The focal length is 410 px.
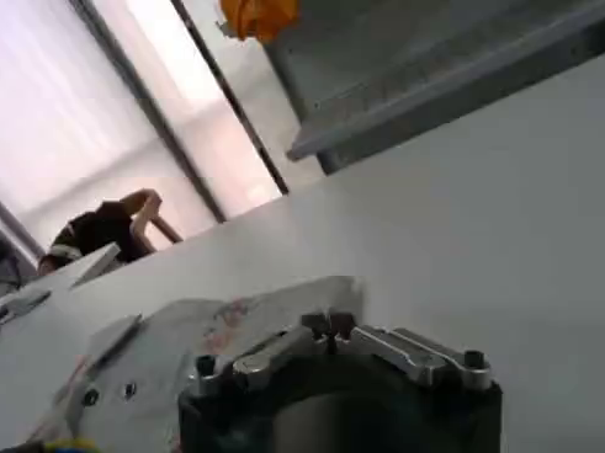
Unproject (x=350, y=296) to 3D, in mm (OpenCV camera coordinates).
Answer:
(39, 57, 331)

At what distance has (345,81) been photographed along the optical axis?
4.617ft

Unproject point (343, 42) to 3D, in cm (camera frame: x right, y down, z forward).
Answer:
(13.5, -60.7, 135.1)

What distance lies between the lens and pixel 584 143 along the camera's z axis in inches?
13.41

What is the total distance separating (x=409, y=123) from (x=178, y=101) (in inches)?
40.49

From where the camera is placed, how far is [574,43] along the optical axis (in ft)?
3.88

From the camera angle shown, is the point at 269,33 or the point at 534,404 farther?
the point at 269,33

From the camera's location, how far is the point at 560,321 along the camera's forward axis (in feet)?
0.70

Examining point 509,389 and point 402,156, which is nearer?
point 509,389

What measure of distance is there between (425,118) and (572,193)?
3.809 feet

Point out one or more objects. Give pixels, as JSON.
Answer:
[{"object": "shirt", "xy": [213, 326]}]

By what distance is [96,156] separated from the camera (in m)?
2.09

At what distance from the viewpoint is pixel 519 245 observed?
10.96 inches

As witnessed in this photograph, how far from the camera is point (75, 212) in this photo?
228.5cm

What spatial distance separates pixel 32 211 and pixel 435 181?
2.54 meters

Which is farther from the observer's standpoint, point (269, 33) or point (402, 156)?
point (269, 33)

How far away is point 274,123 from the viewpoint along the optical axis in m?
1.75

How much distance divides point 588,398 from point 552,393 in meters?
0.01
